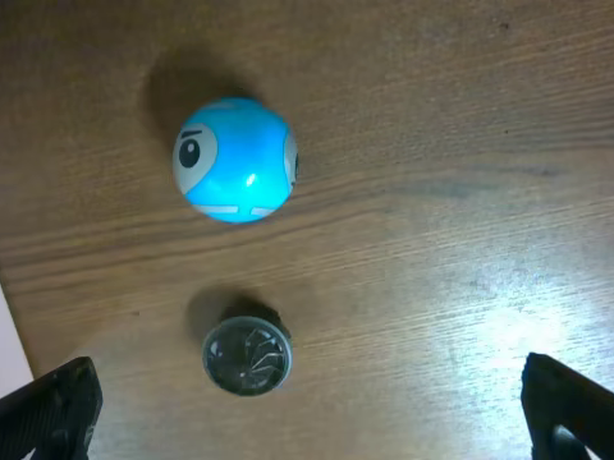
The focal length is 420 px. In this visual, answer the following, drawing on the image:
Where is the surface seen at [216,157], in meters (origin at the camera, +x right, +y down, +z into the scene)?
(-0.039, -0.031, 0.178)

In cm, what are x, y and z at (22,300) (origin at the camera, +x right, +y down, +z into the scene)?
(-17.9, 4.5, 25.6)

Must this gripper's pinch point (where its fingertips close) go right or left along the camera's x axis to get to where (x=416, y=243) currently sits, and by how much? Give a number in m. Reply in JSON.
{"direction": "right", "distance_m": 0.067}

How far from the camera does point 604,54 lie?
0.736ft

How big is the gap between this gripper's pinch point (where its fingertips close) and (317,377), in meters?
0.186

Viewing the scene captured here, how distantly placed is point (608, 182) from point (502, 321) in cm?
10.2

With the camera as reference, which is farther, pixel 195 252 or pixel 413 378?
pixel 413 378

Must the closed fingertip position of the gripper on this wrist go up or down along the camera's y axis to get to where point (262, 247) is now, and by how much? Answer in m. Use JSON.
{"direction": "up", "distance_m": 0.024}

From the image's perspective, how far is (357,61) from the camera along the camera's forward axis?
224 mm

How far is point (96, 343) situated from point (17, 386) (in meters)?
0.053

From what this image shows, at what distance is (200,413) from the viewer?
0.906ft

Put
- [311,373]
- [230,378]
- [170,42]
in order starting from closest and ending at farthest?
[170,42] < [230,378] < [311,373]

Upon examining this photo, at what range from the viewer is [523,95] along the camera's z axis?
9.01 inches

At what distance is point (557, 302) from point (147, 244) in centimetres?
25.4

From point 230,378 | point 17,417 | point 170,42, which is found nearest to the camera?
point 17,417

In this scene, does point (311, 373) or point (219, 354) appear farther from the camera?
point (311, 373)

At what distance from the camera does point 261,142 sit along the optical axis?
0.181 m

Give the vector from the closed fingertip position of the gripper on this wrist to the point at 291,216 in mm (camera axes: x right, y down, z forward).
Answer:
(-8, -42, 149)

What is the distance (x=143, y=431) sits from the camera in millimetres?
279

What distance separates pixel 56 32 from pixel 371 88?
0.173 m

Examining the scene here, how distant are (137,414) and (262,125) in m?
0.216

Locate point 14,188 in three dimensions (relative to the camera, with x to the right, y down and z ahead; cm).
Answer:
(-17.2, -2.4, 23.8)

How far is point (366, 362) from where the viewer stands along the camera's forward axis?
0.878 ft

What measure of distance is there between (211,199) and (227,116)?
3.7 centimetres

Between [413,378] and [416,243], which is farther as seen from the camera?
[413,378]

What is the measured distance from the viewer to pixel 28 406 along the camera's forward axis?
7.3 centimetres

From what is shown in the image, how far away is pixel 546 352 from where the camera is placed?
267 millimetres
